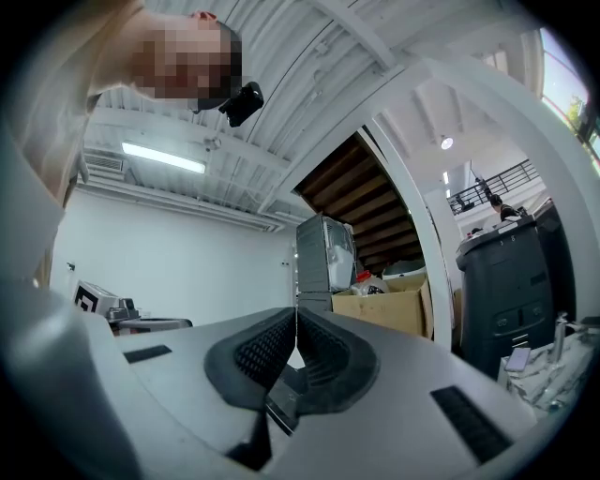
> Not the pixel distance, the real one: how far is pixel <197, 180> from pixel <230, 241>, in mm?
1329 millimeters
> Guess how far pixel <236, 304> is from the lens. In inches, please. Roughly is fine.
95 inches
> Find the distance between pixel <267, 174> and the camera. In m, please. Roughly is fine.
2.14 meters
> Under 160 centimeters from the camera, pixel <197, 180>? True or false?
false
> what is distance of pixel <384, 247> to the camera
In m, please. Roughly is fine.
2.30 meters
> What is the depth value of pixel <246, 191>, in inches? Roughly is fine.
98 inches
